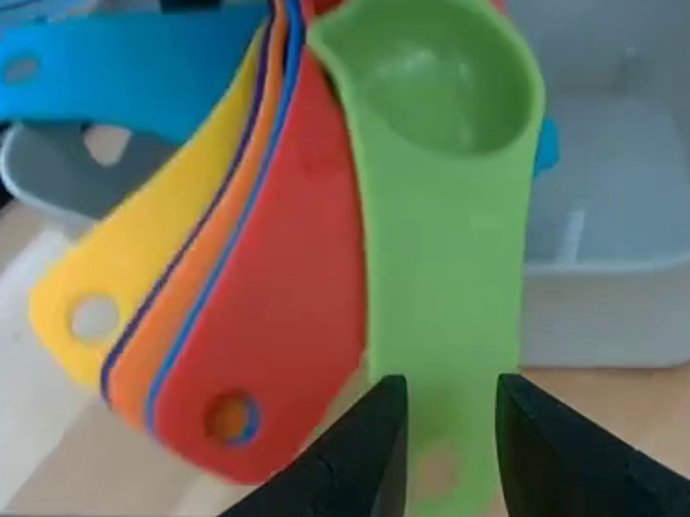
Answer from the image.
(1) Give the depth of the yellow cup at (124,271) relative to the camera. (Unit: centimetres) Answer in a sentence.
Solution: The distance between the lens and the yellow cup at (124,271) is 13.2 cm.
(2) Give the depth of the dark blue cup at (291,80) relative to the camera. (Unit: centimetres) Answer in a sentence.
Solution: The distance between the lens and the dark blue cup at (291,80) is 13.2 cm.
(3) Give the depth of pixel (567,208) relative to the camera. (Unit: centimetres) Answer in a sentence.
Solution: The distance between the lens and pixel (567,208) is 21.2 cm.
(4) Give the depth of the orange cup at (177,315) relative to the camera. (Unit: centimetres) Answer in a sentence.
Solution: The distance between the lens and the orange cup at (177,315) is 11.9 cm.
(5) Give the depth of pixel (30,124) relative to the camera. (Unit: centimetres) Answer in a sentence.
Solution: The distance between the lens and pixel (30,124) is 15.6 cm.
